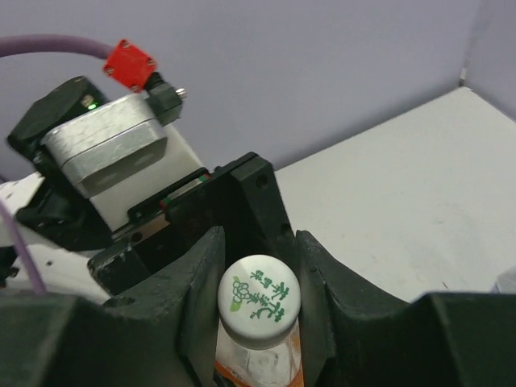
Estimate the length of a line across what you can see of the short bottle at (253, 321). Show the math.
True span ~ 2.5 cm
Endpoints: (220, 322), (296, 320)
Apparent span = sqrt((296 - 220)**2 + (322 - 320)**2) = 76 px
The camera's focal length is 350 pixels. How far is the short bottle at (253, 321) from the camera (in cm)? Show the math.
Depth = focal length * true span / apparent span = 350 * 2.5 / 76 = 11.5 cm
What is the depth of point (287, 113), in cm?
73.3
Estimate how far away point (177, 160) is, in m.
0.188
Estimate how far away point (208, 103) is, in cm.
64.8
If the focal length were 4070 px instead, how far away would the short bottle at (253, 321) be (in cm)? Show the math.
Depth = focal length * true span / apparent span = 4070 * 2.5 / 76 = 133.9 cm
